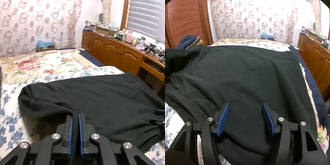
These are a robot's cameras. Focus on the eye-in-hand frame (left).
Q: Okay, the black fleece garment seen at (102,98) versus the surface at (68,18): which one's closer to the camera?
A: The black fleece garment seen at (102,98)
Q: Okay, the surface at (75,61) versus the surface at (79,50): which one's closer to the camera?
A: The surface at (75,61)
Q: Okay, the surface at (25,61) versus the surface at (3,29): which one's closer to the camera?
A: The surface at (25,61)
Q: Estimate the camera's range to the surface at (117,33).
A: 1.8 m
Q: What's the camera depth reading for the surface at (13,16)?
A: 1.3 m
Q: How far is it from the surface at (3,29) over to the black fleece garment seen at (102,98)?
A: 2.1 m
